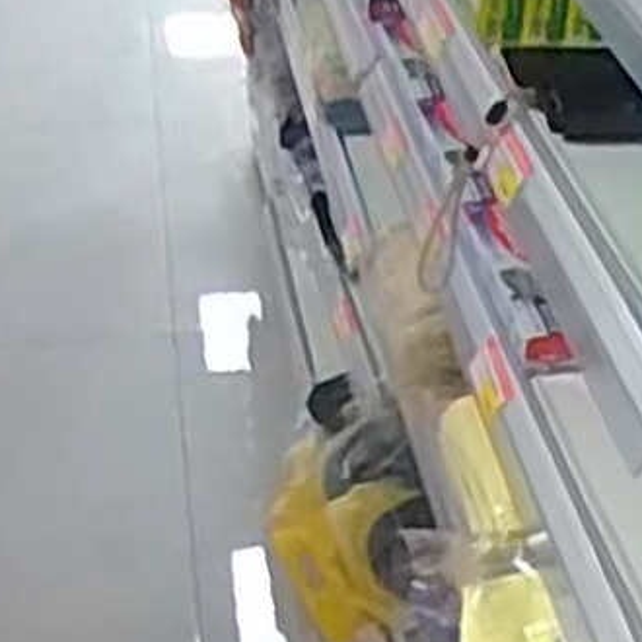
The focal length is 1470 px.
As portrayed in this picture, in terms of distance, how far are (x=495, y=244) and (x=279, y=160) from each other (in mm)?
1350

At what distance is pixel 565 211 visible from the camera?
1.020 meters

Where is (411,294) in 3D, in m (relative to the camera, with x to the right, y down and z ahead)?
(0.084, -0.025, 1.368)

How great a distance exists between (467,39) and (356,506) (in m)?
0.739

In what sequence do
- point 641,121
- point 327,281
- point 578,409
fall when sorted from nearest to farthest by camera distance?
point 641,121, point 578,409, point 327,281

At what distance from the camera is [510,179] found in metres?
1.005

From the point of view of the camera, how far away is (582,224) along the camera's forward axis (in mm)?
1026

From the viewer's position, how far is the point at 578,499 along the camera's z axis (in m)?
1.031

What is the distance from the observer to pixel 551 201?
1015 millimetres

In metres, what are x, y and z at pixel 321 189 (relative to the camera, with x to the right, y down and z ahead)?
(0.002, -0.186, 2.083)

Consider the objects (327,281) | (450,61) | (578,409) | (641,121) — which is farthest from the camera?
(327,281)

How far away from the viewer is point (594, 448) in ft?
3.393

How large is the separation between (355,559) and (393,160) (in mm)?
505

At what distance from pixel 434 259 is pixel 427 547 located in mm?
205

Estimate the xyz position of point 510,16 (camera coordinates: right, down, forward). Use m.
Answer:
(0.140, -0.225, 1.069)

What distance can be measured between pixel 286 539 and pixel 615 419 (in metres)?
0.861

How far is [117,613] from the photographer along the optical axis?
204.0 centimetres

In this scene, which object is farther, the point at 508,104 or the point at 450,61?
the point at 450,61

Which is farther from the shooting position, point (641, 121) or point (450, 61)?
point (450, 61)

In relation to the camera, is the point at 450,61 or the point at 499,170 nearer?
the point at 499,170

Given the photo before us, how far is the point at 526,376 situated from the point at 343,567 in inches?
28.41

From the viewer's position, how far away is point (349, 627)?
1.723 metres

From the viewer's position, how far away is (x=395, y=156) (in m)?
1.477
